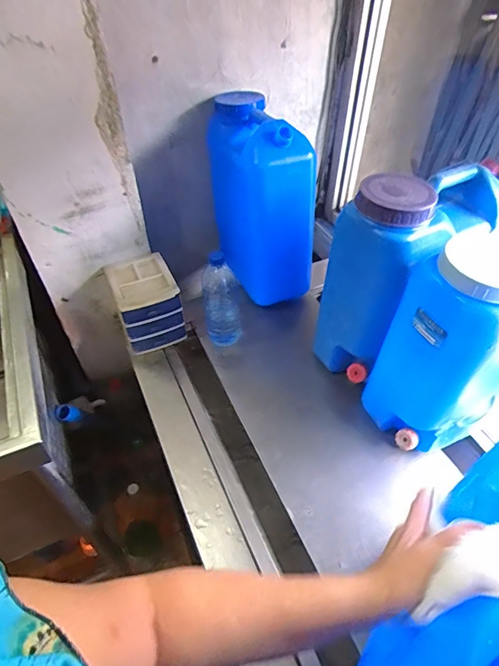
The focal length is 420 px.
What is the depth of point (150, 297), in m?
0.950
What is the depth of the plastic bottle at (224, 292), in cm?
96.4
